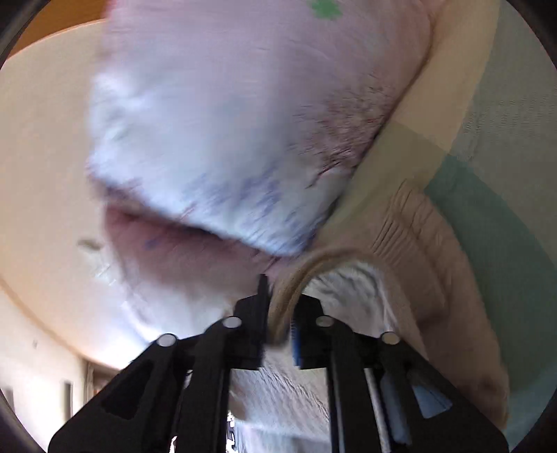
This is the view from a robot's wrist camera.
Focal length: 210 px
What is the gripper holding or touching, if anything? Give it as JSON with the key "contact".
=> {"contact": "a fold of light beige cloth"}
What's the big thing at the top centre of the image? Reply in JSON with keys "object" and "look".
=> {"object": "fabric or soft bundle", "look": "pale with blurry pinkish-purple patches"}
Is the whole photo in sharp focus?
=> No, much of it is blurry
Is the spot at column 268, row 151 further back in the scene than the spot at column 441, row 115?
=> yes
For the point at column 428, row 264 and the spot at column 277, row 117, which is farther from the camera?
=> spot at column 277, row 117
Is the spot at column 235, row 254 at a shallower depth than the spot at column 244, row 333?
=> no
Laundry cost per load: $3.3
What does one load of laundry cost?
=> One load of laundry costs $3.3.
Can you estimate how far the point at column 428, row 264 is from the spot at column 235, row 254? Use centimetres. Number only.
=> 30.6
